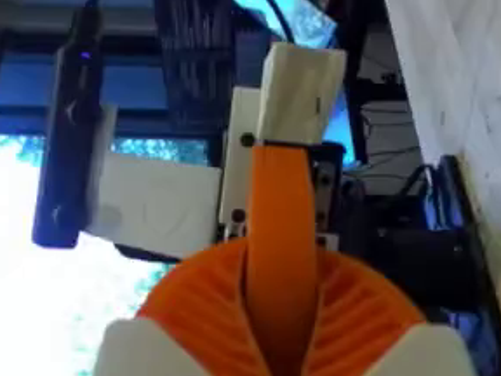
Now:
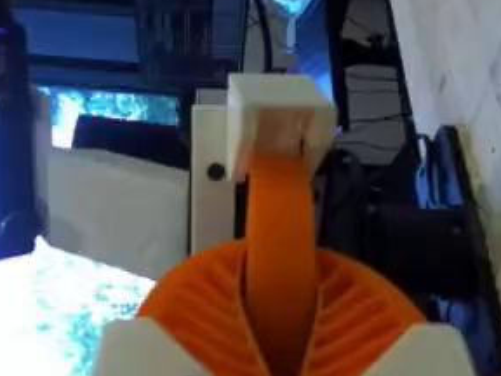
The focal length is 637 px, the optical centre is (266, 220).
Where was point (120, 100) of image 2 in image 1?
[150, 145]
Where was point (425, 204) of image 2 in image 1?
[433, 227]
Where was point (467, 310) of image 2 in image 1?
[472, 320]
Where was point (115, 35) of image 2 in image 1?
[144, 85]
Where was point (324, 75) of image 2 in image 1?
[342, 113]
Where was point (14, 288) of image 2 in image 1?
[57, 331]
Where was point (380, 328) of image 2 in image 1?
on the gripper
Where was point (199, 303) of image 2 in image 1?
on the gripper
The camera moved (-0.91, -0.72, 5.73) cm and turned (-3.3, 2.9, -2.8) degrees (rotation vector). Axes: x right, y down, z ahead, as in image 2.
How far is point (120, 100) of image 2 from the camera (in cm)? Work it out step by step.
Match in image 1: (150, 145)
Lens distortion: small
Without the rotation = (150, 145) rotated by (3.3, -2.9, 2.8) degrees = (120, 100)
Disparity in x = 120 - 120 = 0 px, too small to triangulate
Depth ~ 330.6 cm
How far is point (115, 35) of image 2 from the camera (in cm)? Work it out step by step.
Match in image 1: (144, 85)
Lens distortion: small
Without the rotation = (144, 85) rotated by (3.3, -2.9, 2.8) degrees = (116, 38)
Disparity in y = 38 - 35 = 3 px, too small to triangulate
Depth ~ 339.3 cm
